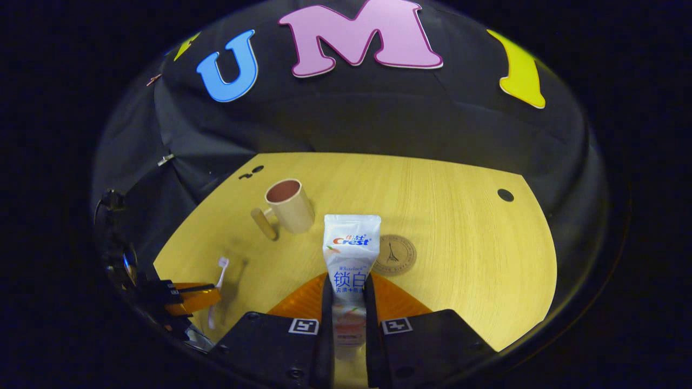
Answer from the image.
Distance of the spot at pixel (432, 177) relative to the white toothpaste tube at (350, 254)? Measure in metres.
0.413
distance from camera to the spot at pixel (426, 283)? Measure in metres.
0.226
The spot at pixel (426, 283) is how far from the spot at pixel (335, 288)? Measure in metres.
0.192
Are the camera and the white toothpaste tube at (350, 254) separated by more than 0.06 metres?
yes
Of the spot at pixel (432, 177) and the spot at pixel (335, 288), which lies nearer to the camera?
spot at pixel (335, 288)
